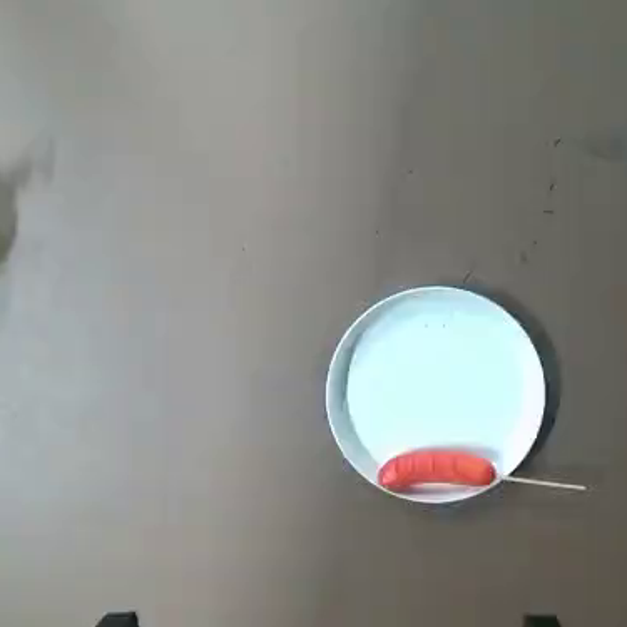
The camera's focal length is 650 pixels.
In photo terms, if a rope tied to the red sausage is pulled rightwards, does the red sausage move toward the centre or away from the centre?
Away from the centre
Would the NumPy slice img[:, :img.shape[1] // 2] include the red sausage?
No
